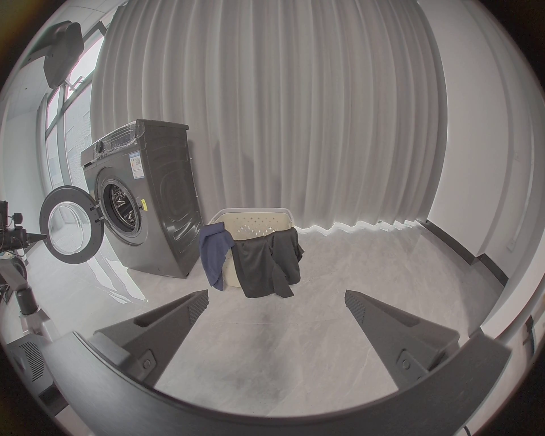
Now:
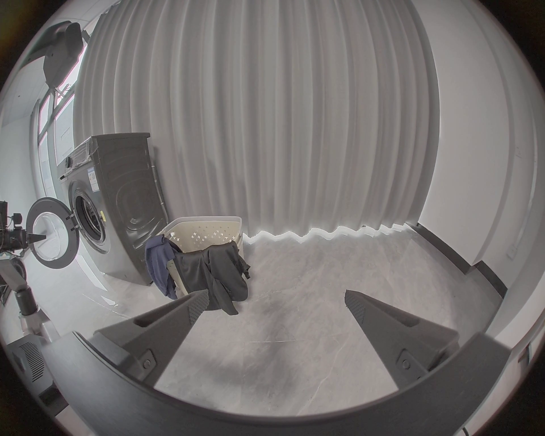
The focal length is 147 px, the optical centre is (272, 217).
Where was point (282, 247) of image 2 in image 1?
[311, 239]
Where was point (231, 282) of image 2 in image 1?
[290, 267]
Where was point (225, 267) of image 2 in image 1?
[288, 251]
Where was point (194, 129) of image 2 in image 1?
[232, 126]
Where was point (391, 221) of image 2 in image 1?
[403, 218]
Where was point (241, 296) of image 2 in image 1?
[296, 279]
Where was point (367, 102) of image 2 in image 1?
[387, 110]
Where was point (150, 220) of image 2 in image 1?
[187, 212]
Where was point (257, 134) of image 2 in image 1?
[293, 135]
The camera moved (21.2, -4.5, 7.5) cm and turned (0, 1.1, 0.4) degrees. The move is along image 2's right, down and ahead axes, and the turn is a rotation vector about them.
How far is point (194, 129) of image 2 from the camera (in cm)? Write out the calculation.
Match in image 1: (232, 126)
Lens distortion: too large to triangulate
Depth ≈ 81.0 cm
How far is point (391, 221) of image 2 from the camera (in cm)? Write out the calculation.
Match in image 1: (403, 218)
Lens distortion: too large to triangulate
Depth ≈ 114.6 cm
